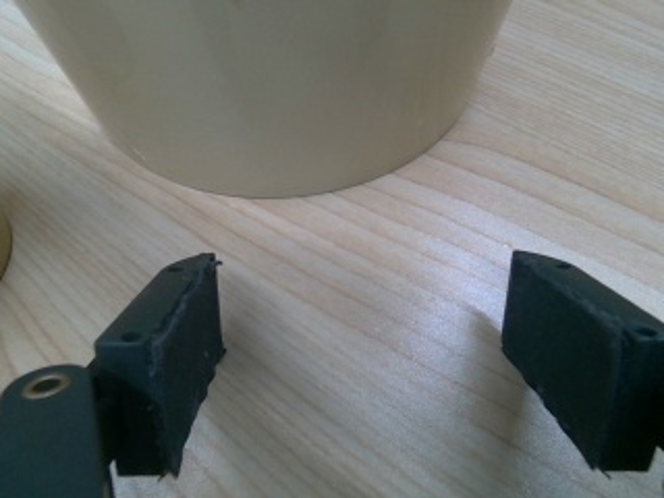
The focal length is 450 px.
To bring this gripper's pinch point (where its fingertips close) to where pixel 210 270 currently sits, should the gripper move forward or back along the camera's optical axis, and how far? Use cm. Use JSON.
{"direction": "back", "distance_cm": 2.7}

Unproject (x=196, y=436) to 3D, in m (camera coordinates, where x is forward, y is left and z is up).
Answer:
(0.095, 0.029, -0.040)

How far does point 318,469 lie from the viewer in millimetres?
92

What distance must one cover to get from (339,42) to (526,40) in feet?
0.357

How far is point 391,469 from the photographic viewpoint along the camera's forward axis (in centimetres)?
9.2

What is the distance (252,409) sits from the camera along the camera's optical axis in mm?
97

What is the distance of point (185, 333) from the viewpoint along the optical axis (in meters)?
0.071

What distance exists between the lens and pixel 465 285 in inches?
4.45

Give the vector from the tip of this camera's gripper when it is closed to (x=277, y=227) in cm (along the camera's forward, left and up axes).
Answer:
(0.9, 2.1, 1.2)

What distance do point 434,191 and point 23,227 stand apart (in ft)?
0.373

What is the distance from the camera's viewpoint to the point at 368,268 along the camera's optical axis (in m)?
0.115

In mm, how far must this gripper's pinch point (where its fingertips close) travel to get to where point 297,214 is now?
25

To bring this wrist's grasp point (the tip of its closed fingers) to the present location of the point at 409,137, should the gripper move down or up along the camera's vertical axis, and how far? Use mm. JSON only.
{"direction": "up", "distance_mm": 36}

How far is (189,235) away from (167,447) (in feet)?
0.220

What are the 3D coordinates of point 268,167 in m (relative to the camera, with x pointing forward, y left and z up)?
(0.114, 0.016, 0.021)

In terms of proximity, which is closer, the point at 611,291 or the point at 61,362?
the point at 611,291

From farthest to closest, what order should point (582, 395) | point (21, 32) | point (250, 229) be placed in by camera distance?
point (21, 32) > point (250, 229) > point (582, 395)

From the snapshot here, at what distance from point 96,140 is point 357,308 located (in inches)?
3.79

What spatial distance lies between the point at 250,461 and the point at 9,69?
0.509 feet

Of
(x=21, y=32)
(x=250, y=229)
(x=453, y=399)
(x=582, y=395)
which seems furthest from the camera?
(x=21, y=32)

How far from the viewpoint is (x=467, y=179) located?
5.11 inches

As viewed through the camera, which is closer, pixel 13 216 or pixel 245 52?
pixel 245 52

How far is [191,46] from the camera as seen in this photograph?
0.273 feet

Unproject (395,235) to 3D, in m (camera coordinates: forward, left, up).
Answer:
(0.120, -0.017, 0.004)

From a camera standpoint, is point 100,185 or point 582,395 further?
point 100,185

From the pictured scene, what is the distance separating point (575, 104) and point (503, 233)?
59 mm

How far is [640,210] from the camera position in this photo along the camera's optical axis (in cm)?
12.5
